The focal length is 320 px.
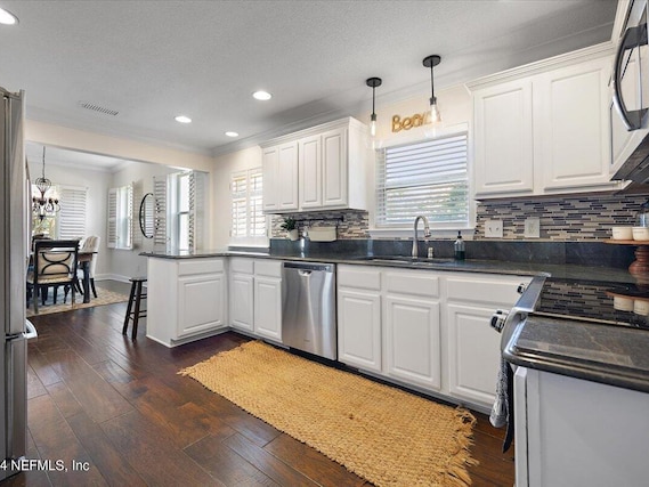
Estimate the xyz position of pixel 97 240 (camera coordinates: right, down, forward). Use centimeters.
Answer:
(-395, -6, 562)

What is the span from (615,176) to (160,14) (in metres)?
2.61

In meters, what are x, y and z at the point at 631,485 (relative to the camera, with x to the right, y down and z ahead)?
(0.47, 0.37, 0.48)

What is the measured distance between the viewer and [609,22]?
6.35 feet

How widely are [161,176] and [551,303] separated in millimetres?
5988

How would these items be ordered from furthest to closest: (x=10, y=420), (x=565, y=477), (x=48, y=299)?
(x=48, y=299), (x=10, y=420), (x=565, y=477)

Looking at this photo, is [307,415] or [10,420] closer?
[10,420]

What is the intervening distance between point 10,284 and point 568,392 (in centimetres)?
201

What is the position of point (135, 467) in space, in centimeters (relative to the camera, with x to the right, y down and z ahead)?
(-88, 105, 151)

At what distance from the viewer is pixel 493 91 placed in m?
2.13

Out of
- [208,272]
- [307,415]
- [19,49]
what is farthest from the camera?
[208,272]

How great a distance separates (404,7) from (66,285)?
576 centimetres

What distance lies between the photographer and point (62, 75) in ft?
8.75

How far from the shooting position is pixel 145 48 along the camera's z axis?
7.49 ft

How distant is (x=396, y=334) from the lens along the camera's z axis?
220 centimetres

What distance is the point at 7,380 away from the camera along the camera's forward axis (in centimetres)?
143

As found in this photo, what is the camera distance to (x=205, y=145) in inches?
183

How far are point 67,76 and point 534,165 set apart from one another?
3640 mm

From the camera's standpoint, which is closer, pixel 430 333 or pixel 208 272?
pixel 430 333

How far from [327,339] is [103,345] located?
2.29 meters

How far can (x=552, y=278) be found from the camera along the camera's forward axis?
1.41 m

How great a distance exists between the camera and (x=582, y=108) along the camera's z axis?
1848 millimetres
